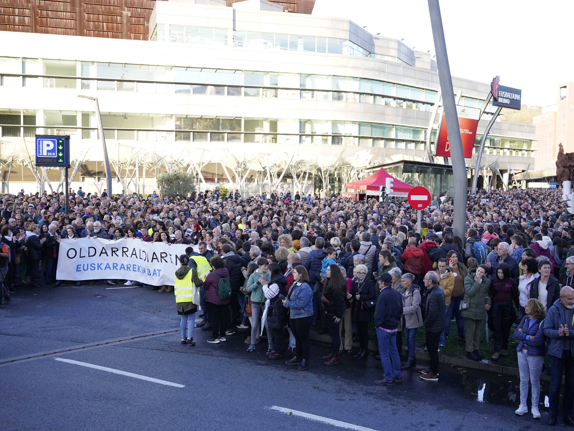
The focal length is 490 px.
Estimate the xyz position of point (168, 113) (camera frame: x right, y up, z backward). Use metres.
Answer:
(-12.70, 11.00, -53.17)

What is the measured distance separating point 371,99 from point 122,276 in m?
49.8

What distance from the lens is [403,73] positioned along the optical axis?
61505 mm

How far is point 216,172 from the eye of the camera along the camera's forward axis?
55.4 m

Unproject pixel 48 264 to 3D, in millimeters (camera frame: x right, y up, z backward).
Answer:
(-6630, -1354, -13782)

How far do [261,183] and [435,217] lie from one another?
36.5 m

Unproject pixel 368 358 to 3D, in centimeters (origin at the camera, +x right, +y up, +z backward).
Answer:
(140, -245, -844)

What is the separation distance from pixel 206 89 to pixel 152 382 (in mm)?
50594

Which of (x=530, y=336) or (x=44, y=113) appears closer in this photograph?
(x=530, y=336)

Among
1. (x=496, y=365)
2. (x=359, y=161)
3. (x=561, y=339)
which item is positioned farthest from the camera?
(x=359, y=161)

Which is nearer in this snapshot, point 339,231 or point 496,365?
point 496,365

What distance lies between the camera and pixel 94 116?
175 ft

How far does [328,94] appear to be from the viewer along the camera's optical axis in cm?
5726

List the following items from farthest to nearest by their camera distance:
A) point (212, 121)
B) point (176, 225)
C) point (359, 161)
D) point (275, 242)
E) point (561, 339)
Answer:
point (212, 121) → point (359, 161) → point (176, 225) → point (275, 242) → point (561, 339)

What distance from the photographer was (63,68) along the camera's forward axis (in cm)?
5291

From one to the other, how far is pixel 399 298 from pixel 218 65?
5107cm

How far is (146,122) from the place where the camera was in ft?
177

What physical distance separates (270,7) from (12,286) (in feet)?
191

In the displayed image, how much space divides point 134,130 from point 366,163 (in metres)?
25.5

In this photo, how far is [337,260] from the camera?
9888 mm

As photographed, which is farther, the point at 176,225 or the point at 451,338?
the point at 176,225

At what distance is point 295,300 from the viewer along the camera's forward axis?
25.3 feet

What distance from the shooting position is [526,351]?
6.29m
